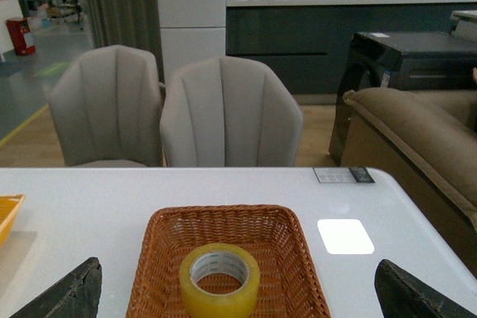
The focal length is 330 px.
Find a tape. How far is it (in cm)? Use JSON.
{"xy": [212, 310], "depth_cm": 42.0}
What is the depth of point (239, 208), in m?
0.57
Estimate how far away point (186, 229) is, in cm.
57.6
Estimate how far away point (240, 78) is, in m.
1.02
